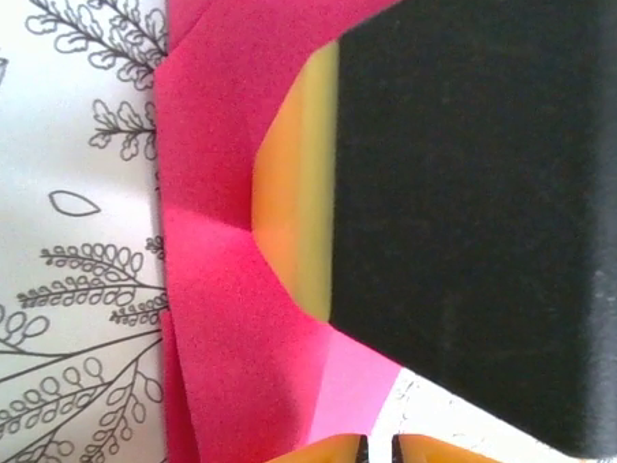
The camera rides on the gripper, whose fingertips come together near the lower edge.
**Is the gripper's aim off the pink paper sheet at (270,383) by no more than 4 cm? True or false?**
true

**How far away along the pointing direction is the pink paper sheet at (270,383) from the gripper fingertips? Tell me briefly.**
1.6 cm.

